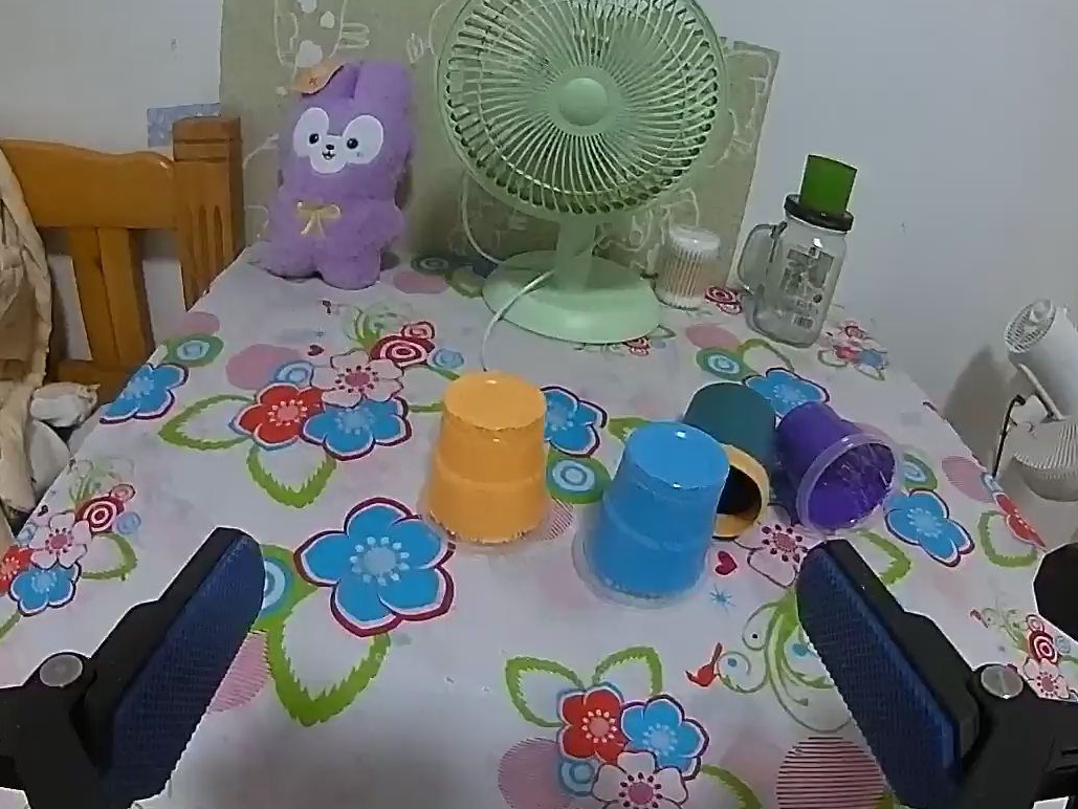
how big is the orange cup at <487, 471> lengthwise
Answer in inches. A rough figure will do. -> 4 inches
Width across the orange cup at <487, 471>, please. Answer in inches. A rough figure will do. -> 2 inches
quick check: the blue cup at <657, 509> or the green desk fan closer to cam? -> the blue cup
Depth estimate for the orange cup at <487, 471>, please. Answer in inches. A rough figure will do. -> 12 inches
